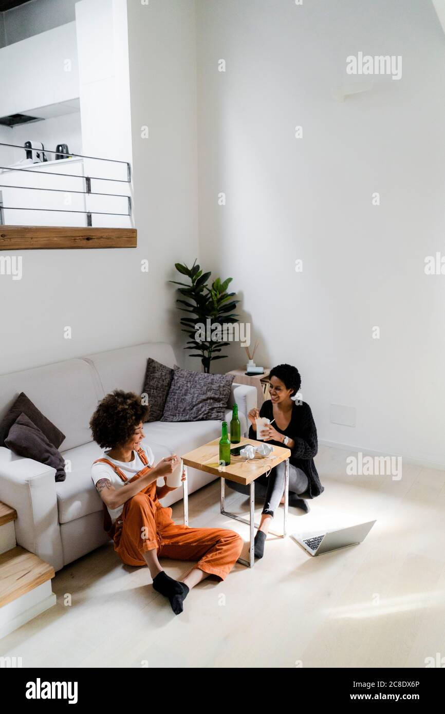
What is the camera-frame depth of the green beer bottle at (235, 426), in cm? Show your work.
Edges: (235, 403), (235, 444)
True size across the view: about 21.8 cm
Size in pixels = 444 - 403 = 41 px
Focal length: about 520 px
Depth = focal length * true size / size in pixels = 520 * 21.8 / 41 = 276.5 cm
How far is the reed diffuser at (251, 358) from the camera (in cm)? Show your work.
Edges: (249, 345), (249, 372)
True size across the view: about 21.4 cm
Size in pixels = 372 - 345 = 27 px
Depth = focal length * true size / size in pixels = 520 * 21.4 / 27 = 412.1 cm
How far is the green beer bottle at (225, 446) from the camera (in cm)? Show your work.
Edges: (224, 420), (224, 466)
True size across the view: about 22.3 cm
Size in pixels = 466 - 420 = 46 px
Depth = focal length * true size / size in pixels = 520 * 22.3 / 46 = 252.1 cm
